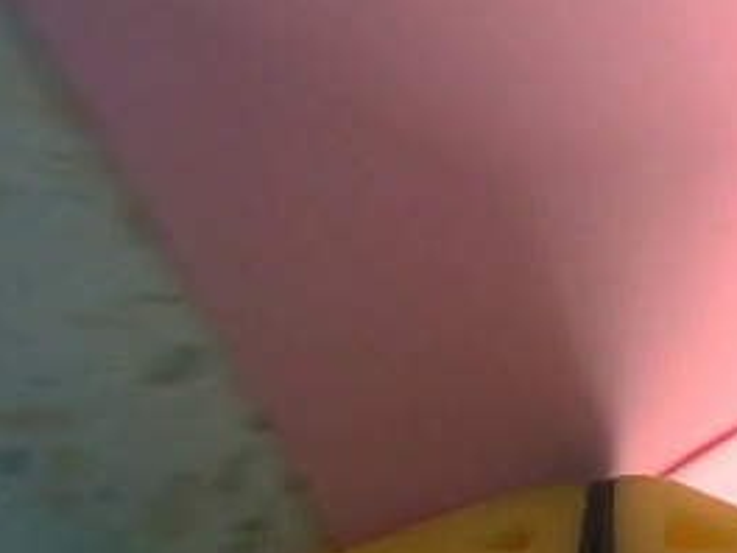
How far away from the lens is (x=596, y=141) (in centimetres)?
7.2

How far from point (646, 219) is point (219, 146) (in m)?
0.033

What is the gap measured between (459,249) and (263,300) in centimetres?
1.3

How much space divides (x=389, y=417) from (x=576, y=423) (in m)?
0.017

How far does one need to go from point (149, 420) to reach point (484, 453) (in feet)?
0.085

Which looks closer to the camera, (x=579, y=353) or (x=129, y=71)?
(x=129, y=71)

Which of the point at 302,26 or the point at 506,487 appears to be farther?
the point at 506,487

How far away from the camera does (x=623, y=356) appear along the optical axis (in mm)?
85

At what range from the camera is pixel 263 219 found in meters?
0.066

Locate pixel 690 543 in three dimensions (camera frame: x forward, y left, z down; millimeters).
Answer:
(76, -23, 19)

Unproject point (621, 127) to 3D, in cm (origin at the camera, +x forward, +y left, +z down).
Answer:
(7.3, -1.7, -1.0)

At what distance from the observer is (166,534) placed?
7.6 cm

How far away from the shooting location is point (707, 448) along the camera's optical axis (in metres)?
0.096

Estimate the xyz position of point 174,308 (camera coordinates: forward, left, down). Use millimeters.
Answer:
(67, 11, 2)

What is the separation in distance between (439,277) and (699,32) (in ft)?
0.080

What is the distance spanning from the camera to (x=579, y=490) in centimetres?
8.6

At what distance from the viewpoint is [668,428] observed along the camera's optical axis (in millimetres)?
92

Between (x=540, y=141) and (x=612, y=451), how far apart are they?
32 mm

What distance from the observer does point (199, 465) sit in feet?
0.243

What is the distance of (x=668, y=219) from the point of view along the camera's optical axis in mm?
79
